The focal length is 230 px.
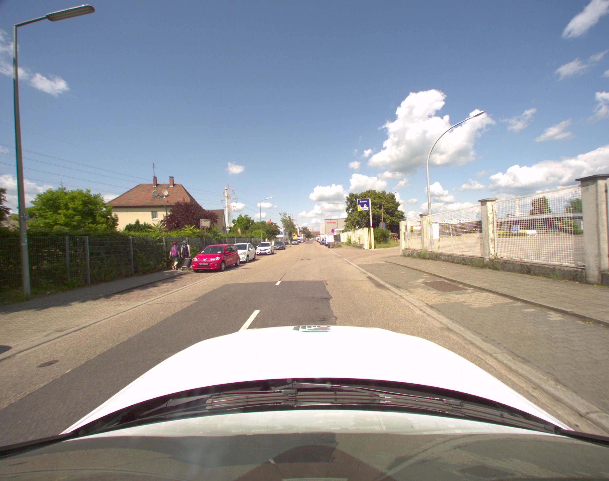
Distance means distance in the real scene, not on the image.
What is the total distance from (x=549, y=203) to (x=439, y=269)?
3718 mm

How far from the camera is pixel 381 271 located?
9.95 m

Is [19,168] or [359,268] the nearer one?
[19,168]

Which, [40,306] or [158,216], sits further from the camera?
[158,216]

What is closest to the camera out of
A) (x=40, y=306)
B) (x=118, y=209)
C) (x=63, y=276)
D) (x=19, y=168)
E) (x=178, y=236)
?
(x=40, y=306)

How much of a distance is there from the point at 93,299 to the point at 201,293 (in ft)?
10.8

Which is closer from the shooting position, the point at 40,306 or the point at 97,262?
the point at 40,306

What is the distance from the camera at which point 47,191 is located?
75.0 feet

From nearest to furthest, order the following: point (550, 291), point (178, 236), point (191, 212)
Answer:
1. point (550, 291)
2. point (178, 236)
3. point (191, 212)

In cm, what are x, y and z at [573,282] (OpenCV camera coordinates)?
(625, 101, 538)

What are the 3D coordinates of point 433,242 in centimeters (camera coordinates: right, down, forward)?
(649, 14, 1182)

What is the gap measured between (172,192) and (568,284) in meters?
40.7

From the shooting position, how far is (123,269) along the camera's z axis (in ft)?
35.2

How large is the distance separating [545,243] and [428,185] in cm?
780

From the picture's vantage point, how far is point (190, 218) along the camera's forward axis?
27.9 metres

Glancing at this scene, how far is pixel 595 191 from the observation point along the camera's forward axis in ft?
16.3

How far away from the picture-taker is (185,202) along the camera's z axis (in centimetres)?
2894

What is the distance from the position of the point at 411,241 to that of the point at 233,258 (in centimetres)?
1136

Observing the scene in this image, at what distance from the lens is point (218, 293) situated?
7.19 meters

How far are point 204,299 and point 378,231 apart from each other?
2706 cm

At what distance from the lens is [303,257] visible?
18646 mm

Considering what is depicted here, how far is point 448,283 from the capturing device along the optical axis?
684 centimetres

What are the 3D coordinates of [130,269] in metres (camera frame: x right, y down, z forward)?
(-8.93, 1.51, 11.39)
